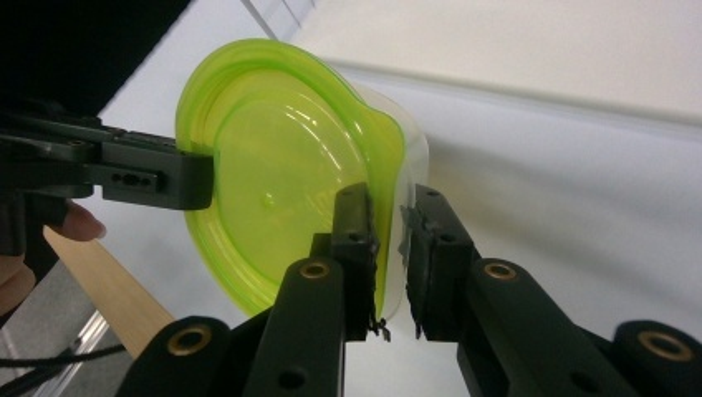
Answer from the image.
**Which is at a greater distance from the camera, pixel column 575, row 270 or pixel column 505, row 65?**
Pixel column 505, row 65.

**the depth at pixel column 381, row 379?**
Approximately 18.0 cm.

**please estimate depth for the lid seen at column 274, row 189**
Approximately 14.2 cm.

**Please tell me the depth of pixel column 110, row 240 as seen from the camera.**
Approximately 31.5 cm.

